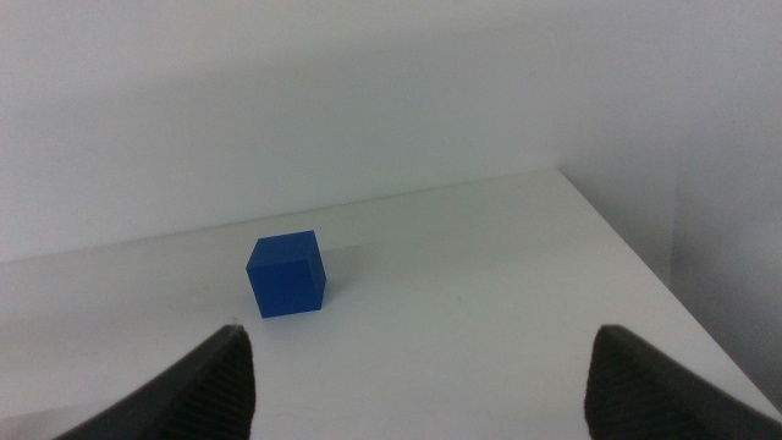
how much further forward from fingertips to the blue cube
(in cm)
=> 30.2
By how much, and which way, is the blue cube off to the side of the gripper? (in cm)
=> left 9.2
